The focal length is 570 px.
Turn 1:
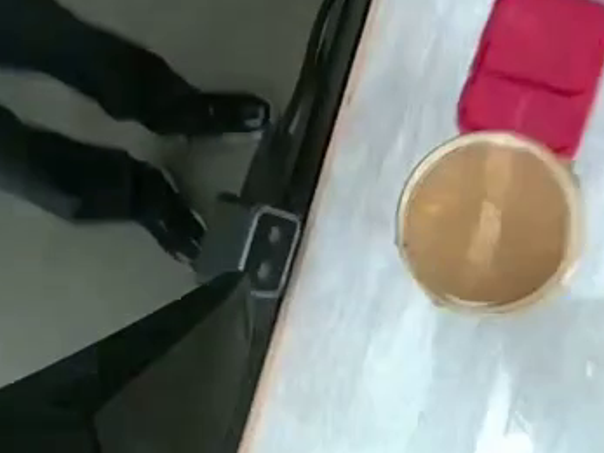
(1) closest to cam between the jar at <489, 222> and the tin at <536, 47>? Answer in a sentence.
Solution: Of the jar at <489, 222> and the tin at <536, 47>, the lower depth value goes to the jar.
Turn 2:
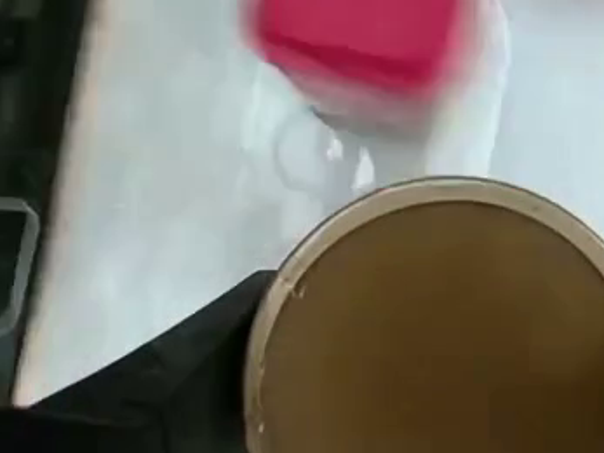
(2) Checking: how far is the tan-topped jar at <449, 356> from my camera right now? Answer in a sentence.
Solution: From the viewpoint of this photo, the tan-topped jar at <449, 356> is 0.077m away.
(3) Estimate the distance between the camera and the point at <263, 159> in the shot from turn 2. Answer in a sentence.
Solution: The point at <263, 159> in the shot from turn 2 sits 0.211m from the camera.
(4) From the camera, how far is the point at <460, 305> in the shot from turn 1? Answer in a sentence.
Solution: Looking through the camera, the point at <460, 305> in the shot from turn 1 is about 0.175m away.
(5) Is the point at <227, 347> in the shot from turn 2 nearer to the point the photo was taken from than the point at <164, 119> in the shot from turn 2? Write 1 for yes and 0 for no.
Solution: 1
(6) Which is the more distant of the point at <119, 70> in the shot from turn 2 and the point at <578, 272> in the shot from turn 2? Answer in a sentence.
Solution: Of the point at <119, 70> in the shot from turn 2 and the point at <578, 272> in the shot from turn 2, the one with the larger depth is the point at <119, 70> in the shot from turn 2.
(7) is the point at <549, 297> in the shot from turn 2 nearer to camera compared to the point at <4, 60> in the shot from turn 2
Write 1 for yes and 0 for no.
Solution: 1
